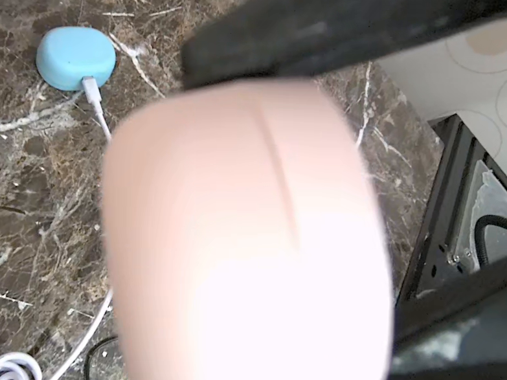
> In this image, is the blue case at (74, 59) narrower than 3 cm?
Nope
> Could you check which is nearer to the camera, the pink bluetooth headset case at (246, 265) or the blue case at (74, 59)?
The pink bluetooth headset case
